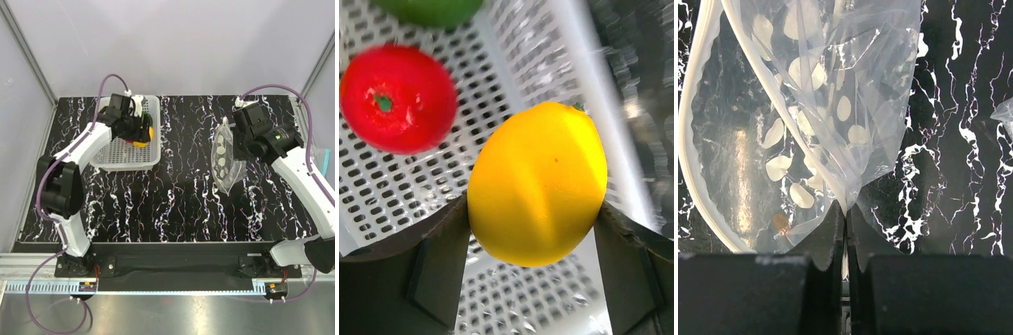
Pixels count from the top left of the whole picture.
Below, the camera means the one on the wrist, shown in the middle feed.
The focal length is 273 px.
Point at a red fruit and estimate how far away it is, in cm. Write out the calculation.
Location: (397, 97)
Endpoints: (368, 143), (427, 55)
Span in pixels = sqrt((427 - 368)^2 + (143 - 55)^2) = 106 px
Physical span: about 7.0 cm
Depth = focal length * physical span / span in pixels = 273 * 7.0 / 106 = 18.0 cm
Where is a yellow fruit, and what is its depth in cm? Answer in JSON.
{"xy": [536, 185], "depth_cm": 11.9}
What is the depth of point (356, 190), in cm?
23.5
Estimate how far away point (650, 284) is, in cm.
6.9
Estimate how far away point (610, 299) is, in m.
0.11
